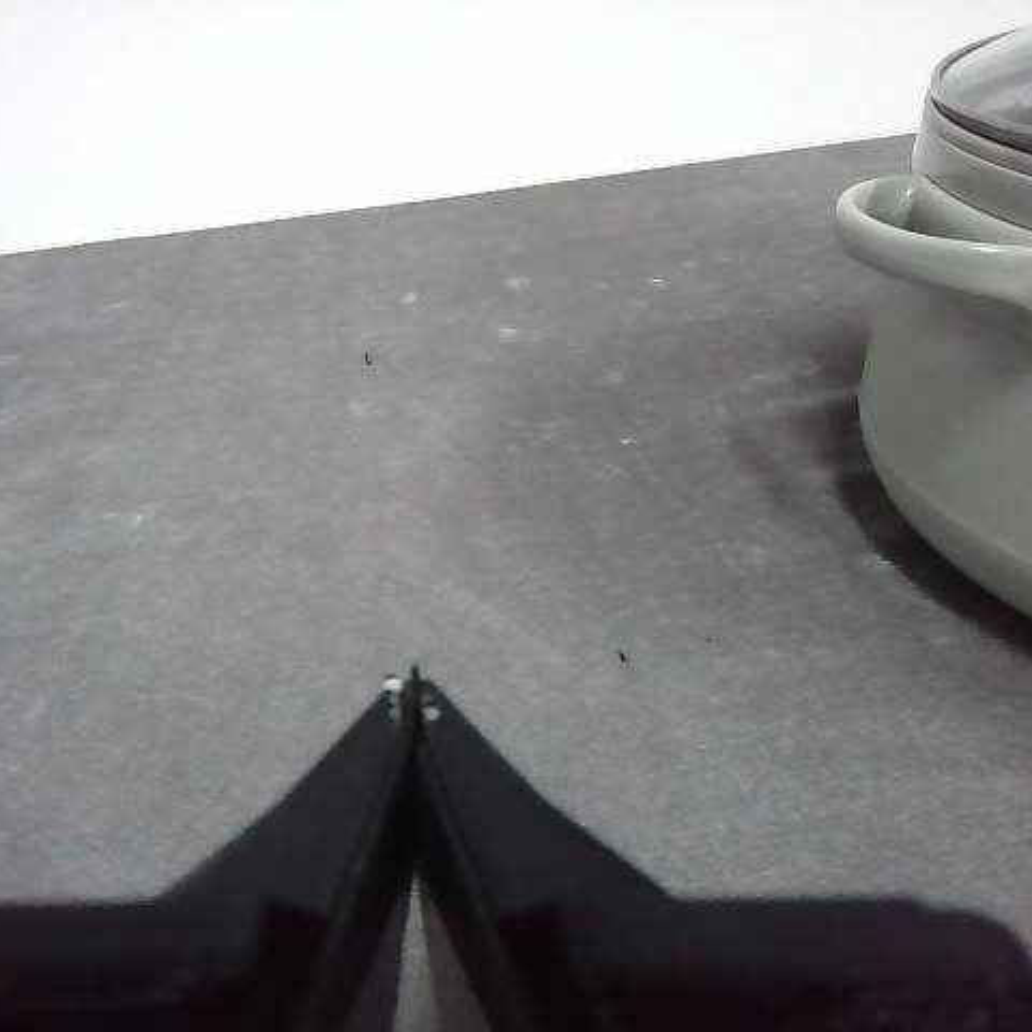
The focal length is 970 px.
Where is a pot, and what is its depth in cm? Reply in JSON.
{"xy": [970, 392], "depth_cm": 27.3}
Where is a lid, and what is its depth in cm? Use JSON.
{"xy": [1009, 87], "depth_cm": 31.0}
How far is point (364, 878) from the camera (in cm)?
9.0
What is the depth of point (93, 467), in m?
0.46
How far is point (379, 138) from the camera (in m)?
0.74
